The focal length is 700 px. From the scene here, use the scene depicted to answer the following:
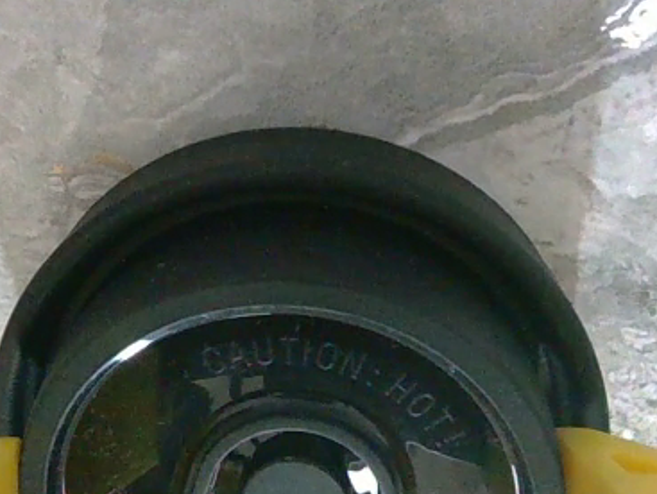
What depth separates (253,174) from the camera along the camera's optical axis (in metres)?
0.088

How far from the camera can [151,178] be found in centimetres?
9.3

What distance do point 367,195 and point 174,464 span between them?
1.62 inches

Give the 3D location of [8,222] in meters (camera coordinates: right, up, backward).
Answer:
(-0.051, 0.004, -0.108)

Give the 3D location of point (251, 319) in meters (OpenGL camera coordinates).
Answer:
(-0.009, -0.008, -0.079)

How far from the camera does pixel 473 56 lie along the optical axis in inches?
3.81

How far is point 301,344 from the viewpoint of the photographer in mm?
81

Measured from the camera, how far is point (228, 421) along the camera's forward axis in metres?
0.083

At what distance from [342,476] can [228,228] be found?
0.108ft

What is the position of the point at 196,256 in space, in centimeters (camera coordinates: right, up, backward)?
(-1.6, -0.1, -8.4)

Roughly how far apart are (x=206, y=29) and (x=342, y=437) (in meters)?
0.057

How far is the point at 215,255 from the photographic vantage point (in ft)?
0.272

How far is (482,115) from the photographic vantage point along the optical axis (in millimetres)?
101

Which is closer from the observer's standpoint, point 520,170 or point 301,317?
point 301,317

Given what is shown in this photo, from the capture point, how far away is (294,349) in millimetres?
81

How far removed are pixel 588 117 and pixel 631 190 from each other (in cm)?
1.4

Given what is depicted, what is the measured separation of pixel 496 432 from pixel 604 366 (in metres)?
0.044

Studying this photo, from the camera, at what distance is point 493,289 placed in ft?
0.303
